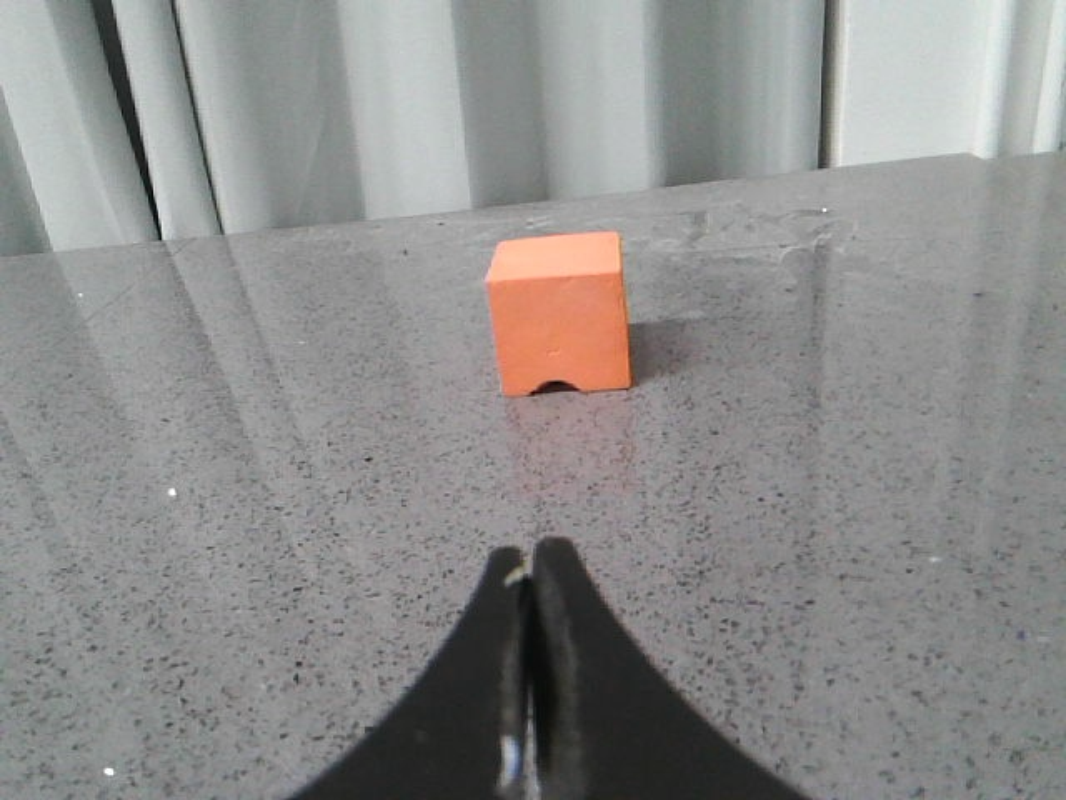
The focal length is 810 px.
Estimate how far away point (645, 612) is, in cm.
24.5
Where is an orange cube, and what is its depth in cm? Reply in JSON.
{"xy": [557, 290], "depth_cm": 35.6}
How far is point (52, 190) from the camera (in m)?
0.722
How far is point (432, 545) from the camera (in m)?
0.290
